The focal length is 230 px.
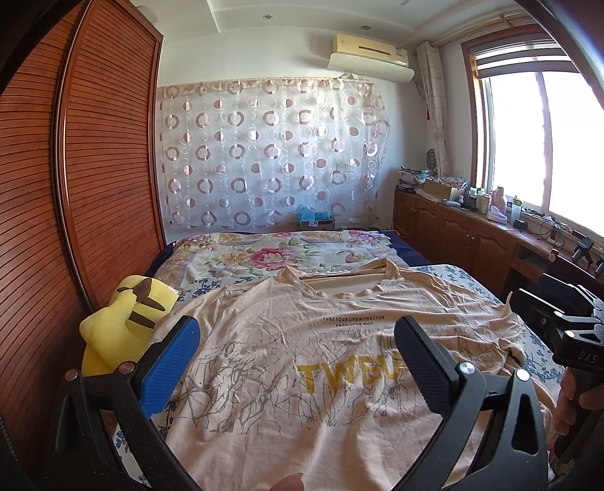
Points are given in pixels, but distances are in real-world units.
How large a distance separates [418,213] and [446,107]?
3.883ft

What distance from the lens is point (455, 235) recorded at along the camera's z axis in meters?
1.459

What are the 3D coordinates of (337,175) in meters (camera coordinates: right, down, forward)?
(0.391, -0.747, 2.130)

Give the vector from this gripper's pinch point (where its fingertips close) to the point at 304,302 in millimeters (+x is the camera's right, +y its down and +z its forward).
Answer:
(14, 52, 278)

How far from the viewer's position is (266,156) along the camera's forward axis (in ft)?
6.537

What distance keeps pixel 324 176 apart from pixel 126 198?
1.729 m

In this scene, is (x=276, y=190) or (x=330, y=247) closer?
(x=330, y=247)

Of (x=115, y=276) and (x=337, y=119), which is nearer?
(x=115, y=276)

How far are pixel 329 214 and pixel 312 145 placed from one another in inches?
26.57

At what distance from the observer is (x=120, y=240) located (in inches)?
31.11

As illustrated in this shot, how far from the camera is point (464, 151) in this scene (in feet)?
5.184

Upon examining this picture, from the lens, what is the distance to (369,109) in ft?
6.229

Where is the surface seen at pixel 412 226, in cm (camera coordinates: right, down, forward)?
(110.2, -25.7, 201.9)

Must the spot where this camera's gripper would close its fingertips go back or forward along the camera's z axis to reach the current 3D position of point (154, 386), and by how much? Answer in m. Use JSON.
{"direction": "back", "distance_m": 0.069}

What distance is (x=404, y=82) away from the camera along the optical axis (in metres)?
1.752

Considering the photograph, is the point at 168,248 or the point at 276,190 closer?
the point at 168,248

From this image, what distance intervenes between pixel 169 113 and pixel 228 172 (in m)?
0.884

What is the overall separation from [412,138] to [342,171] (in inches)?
36.39

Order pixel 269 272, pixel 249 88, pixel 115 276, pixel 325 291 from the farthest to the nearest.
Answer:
pixel 249 88, pixel 269 272, pixel 115 276, pixel 325 291

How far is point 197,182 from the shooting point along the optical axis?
1.987 m

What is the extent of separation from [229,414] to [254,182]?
2064mm

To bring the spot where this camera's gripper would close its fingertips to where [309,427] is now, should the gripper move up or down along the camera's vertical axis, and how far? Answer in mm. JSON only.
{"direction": "down", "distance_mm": 146}

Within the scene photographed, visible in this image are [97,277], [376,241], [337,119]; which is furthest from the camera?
[337,119]

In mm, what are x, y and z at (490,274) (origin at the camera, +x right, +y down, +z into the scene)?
(1254, 135, 1117)

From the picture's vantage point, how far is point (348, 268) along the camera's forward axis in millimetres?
1131

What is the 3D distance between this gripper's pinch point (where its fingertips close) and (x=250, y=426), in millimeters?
166

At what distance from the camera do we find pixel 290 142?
1971mm
